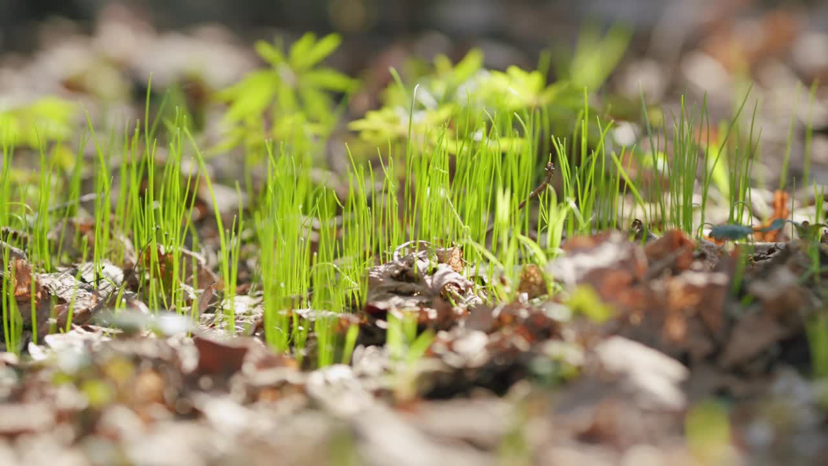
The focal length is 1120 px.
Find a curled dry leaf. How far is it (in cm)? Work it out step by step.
Location: (419, 283)
Edge pixels: (369, 288), (470, 280)
Apparent size = √((470 - 369)² + (288 - 280)²) = 101 px
Actual size ≈ 3.8 cm
Depth = focal length · actual size / apparent size = 1120 · 3.8 / 101 = 42.1 cm
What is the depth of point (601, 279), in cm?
34.7
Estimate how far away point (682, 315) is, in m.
0.349
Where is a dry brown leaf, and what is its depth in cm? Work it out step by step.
Location: (776, 215)
Edge pixels: (763, 241), (786, 192)
Apparent size = √((786 - 763)² + (241 - 192)²) = 54 px
Actual size ≈ 2.3 cm
Depth = focal length · actual size / apparent size = 1120 · 2.3 / 54 = 47.7 cm
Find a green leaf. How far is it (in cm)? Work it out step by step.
Location: (251, 95)
Edge pixels: (224, 118), (275, 73)
Apparent size = √((275 - 224)² + (118 - 73)²) = 68 px
Actual size ≈ 3.3 cm
Depth = focal length · actual size / apparent size = 1120 · 3.3 / 68 = 54.4 cm
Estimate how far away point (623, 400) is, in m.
0.325
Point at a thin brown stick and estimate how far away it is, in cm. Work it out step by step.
Location: (534, 192)
Edge pixels: (486, 233), (554, 170)
Apparent size = √((554 - 486)² + (233 - 170)²) = 93 px
Actual size ≈ 3.5 cm
Depth = focal length · actual size / apparent size = 1120 · 3.5 / 93 = 42.2 cm
